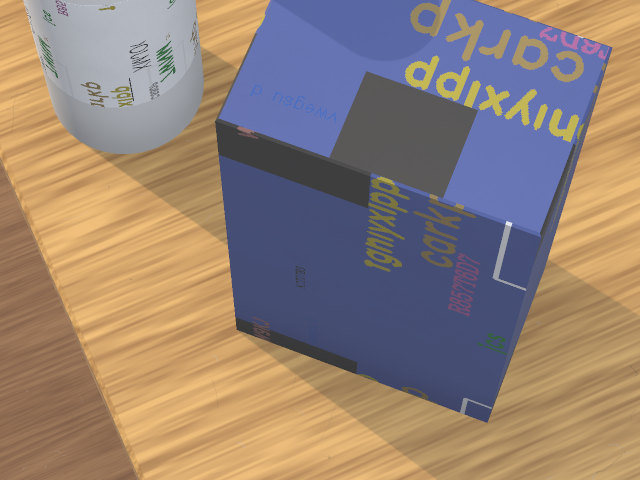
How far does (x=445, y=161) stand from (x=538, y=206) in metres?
0.029

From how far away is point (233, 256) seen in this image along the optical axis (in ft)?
2.104

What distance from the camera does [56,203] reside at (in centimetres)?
73.0

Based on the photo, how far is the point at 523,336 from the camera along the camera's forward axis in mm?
710

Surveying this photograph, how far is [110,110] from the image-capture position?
703 millimetres

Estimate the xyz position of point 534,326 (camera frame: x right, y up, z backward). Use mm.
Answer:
(79, -32, -712)

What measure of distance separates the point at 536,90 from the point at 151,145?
0.224 meters

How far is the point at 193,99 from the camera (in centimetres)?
73.2

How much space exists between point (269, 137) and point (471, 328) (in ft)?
0.367

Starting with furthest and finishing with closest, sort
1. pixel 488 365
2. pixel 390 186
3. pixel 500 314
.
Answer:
pixel 488 365, pixel 500 314, pixel 390 186

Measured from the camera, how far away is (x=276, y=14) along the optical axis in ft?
1.838

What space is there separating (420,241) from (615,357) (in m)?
0.164

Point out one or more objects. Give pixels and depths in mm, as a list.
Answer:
- box (401, 184): 540 mm

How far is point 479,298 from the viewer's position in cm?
59.2

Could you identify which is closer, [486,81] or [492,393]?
[486,81]

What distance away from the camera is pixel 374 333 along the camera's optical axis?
657 mm

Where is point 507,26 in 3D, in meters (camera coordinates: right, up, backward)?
(0.055, 0.062, -0.559)

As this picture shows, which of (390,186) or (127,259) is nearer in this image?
(390,186)
